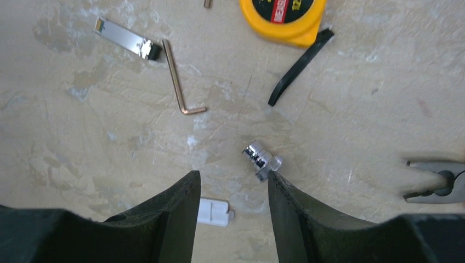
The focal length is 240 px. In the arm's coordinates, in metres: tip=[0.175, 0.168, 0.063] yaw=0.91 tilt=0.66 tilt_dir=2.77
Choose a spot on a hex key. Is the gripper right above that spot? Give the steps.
Hex key: at (186, 112)
Where the gripper would land: (244, 159)
Error right in the picture ~ -0.049 m
Error up in the picture ~ 0.035 m
Picture right, in the arm's axes = (cos(yaw), sin(yaw)) = (cos(0.91), sin(0.91)) = (0.614, 0.790)
Picture up, in the arm's axes = (-sin(yaw), cos(yaw)) = (-0.790, 0.614)
Move = error right * picture right + error up * picture up = -0.049 * (0.614, 0.790) + 0.035 * (-0.790, 0.614) = (-0.058, -0.017) m
Target = tip + move = (0.175, 0.168) + (-0.058, -0.017) = (0.117, 0.151) m
Distance to move = sqrt((-0.058)**2 + (-0.017)**2) = 0.060 m
Lined up (within 0.02 m)? 0.060 >= 0.02, so no
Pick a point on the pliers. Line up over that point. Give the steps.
Pliers: at (449, 194)
Where the gripper would land: (244, 159)
Error right in the picture ~ 0.146 m
Error up in the picture ~ -0.018 m
Picture right, in the arm's axes = (cos(yaw), sin(yaw)) = (cos(0.91), sin(0.91)) = (0.614, 0.790)
Picture up, in the arm's axes = (-sin(yaw), cos(yaw)) = (-0.790, 0.614)
Move = error right * picture right + error up * picture up = 0.146 * (0.614, 0.790) + (-0.018) * (-0.790, 0.614) = (0.104, 0.104) m
Target = tip + move = (0.175, 0.168) + (0.104, 0.104) = (0.279, 0.272) m
Distance to move = sqrt(0.104**2 + 0.104**2) = 0.147 m
Lined up to begin with (within 0.02 m)? 0.147 >= 0.02, so no
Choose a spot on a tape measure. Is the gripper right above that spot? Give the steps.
Tape measure: at (284, 20)
Where the gripper would land: (244, 159)
Error right in the picture ~ 0.027 m
Error up in the picture ~ 0.097 m
Picture right, in the arm's axes = (cos(yaw), sin(yaw)) = (cos(0.91), sin(0.91)) = (0.614, 0.790)
Picture up, in the arm's axes = (-sin(yaw), cos(yaw)) = (-0.790, 0.614)
Move = error right * picture right + error up * picture up = 0.027 * (0.614, 0.790) + 0.097 * (-0.790, 0.614) = (-0.060, 0.081) m
Target = tip + move = (0.175, 0.168) + (-0.060, 0.081) = (0.115, 0.249) m
Distance to move = sqrt((-0.060)**2 + 0.081**2) = 0.101 m
Lined up (within 0.02 m)? 0.101 >= 0.02, so no
